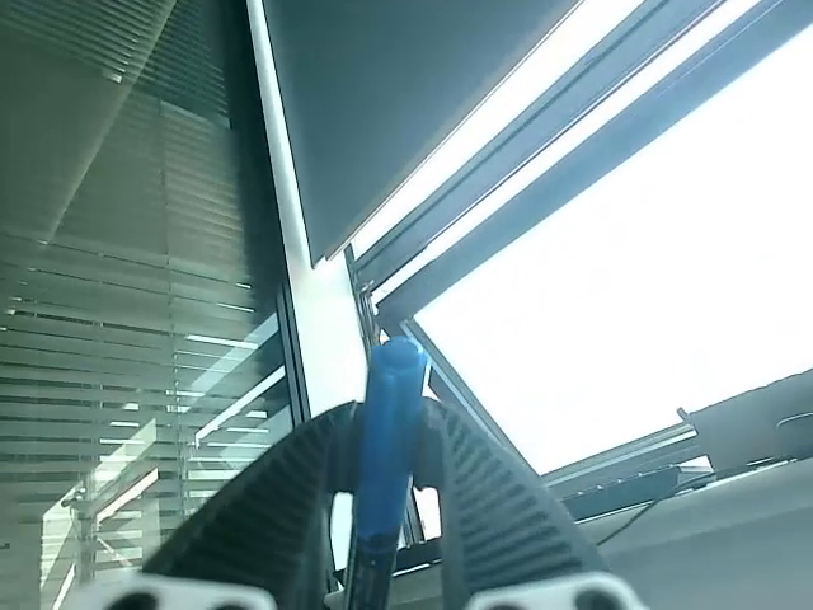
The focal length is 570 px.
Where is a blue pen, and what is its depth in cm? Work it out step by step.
Position in the image: (390, 409)
Edges: (358, 470), (411, 478)
Span in the image = √((411 - 358)² + (478 - 470)²) = 54 px
Actual span ≈ 1.1 cm
Distance = focal length × actual span / span in the image = 570 × 1.1 / 54 = 11.6 cm
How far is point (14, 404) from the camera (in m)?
0.66
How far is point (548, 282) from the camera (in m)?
0.96
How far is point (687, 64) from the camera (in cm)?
76.8
